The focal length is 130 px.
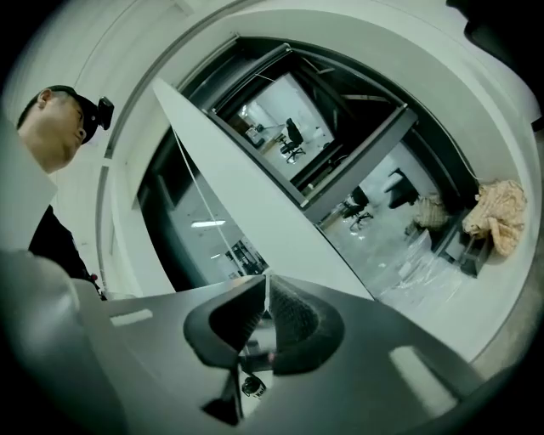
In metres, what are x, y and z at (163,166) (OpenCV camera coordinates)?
(-1.137, -0.498, 1.047)

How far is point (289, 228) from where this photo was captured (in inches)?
7.22

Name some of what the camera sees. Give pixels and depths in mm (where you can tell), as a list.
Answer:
- blind (247, 187): 205 mm
- cloth (497, 212)

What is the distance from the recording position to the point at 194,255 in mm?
880

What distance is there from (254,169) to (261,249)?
0.427ft

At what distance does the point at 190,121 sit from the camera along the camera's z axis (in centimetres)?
25.8

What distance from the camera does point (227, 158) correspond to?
21.8 cm

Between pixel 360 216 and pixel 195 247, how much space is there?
10.576ft

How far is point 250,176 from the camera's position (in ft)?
0.666

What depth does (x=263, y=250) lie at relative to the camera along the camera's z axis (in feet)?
0.643

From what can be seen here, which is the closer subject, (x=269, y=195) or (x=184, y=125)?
(x=269, y=195)

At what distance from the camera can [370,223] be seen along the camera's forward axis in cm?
241.3

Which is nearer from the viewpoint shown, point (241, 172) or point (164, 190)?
point (241, 172)

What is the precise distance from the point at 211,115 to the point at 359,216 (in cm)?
324.9

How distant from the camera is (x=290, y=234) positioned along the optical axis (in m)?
0.183

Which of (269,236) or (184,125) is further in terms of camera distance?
(184,125)

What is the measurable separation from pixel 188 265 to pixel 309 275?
3.442 ft

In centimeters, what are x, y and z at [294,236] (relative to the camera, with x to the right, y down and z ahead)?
(3.2, 3.3, 18.1)
